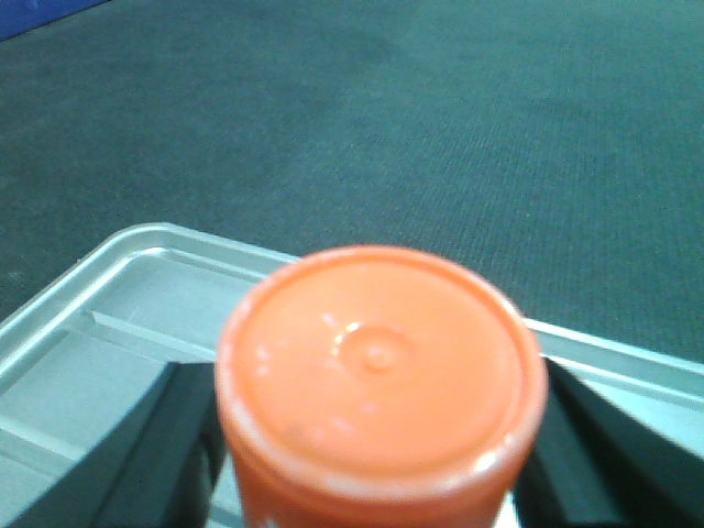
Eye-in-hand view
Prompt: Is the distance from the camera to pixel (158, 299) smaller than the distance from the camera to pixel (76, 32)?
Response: yes

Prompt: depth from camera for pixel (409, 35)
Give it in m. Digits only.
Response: 0.443

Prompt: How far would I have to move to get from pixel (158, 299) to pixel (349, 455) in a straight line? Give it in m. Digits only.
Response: 0.142

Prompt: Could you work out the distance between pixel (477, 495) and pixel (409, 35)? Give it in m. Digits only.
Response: 0.427

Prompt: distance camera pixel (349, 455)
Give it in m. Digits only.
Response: 0.067

